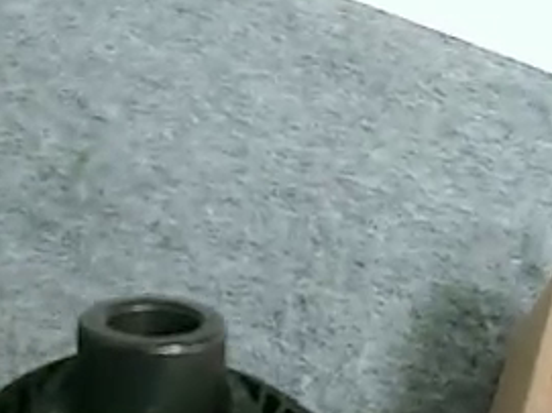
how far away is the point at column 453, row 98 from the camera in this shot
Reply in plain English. The point at column 453, row 98 is at a depth of 16.8 in.
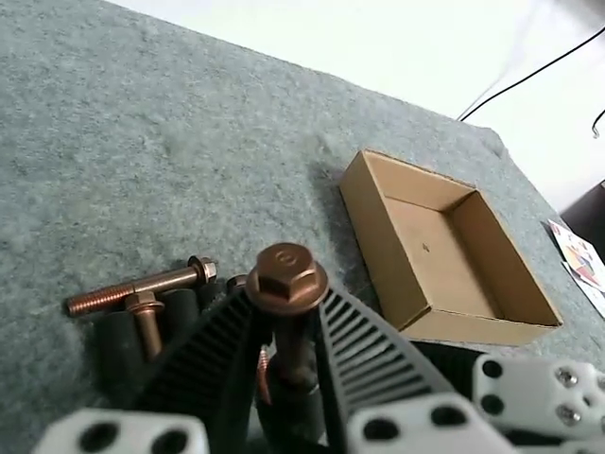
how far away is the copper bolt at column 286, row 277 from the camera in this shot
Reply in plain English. The copper bolt at column 286, row 277 is at a depth of 4.3 in.
